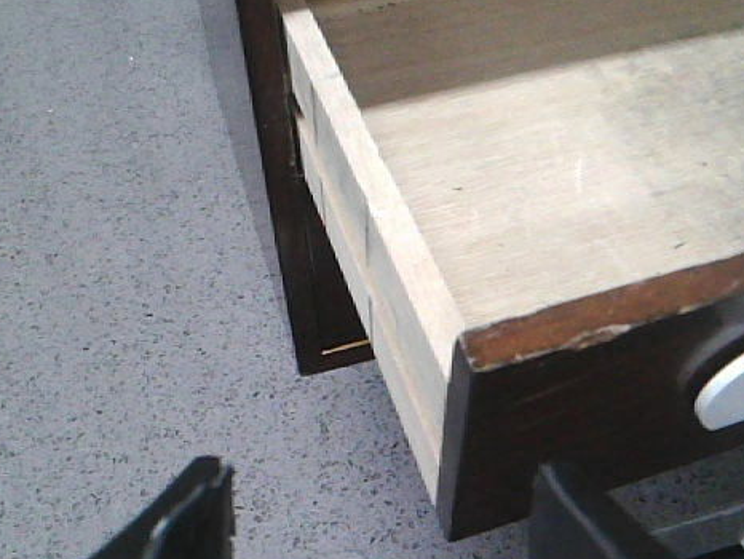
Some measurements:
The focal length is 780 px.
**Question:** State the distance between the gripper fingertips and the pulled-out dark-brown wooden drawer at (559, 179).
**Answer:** 19.0 cm

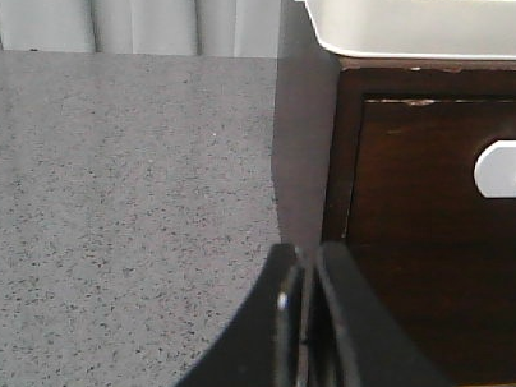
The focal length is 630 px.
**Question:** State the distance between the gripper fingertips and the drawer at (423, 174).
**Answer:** 18.1 cm

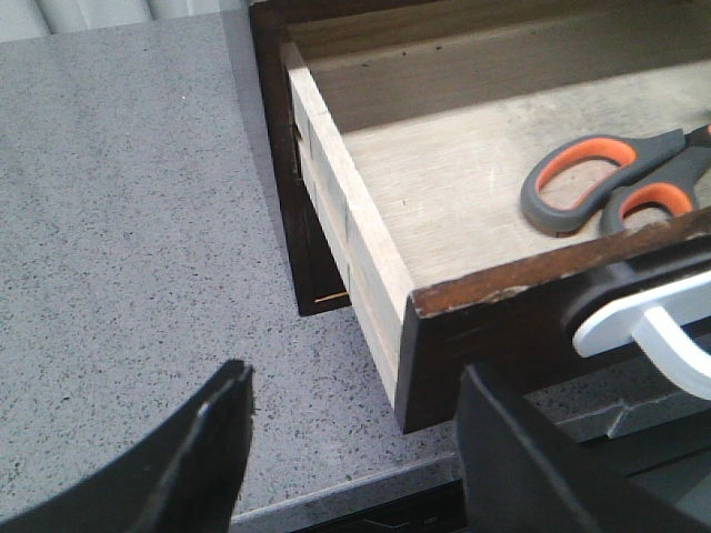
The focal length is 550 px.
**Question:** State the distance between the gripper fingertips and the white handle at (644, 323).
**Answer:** 10.3 cm

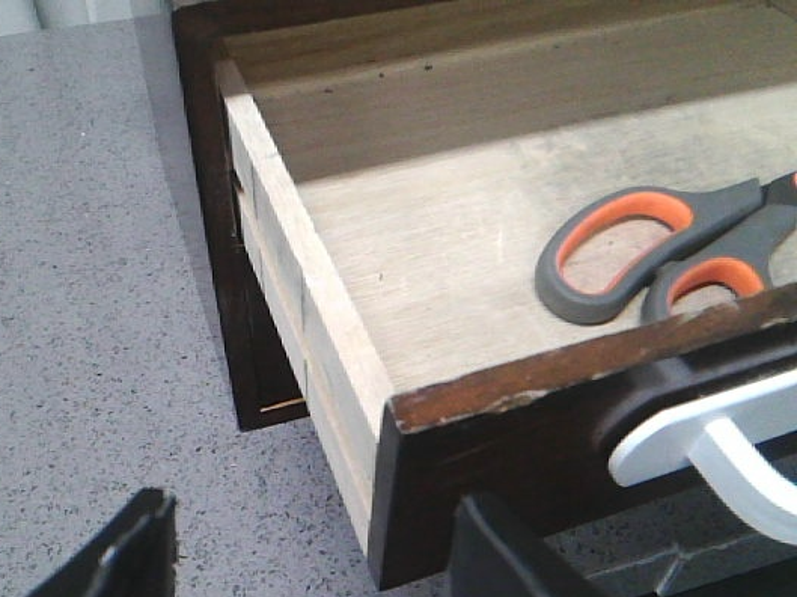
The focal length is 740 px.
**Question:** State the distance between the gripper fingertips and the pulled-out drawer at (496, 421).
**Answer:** 5.2 cm

